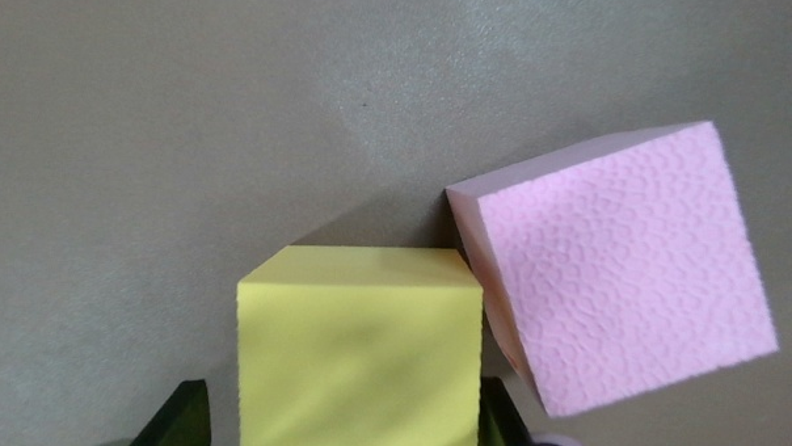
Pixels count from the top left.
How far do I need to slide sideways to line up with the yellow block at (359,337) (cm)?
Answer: right 0.7 cm
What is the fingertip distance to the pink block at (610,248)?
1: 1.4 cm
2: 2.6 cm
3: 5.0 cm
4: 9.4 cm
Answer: 4
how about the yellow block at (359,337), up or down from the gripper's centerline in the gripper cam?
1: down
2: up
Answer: 2
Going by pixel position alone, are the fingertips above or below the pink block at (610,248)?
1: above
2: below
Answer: 2
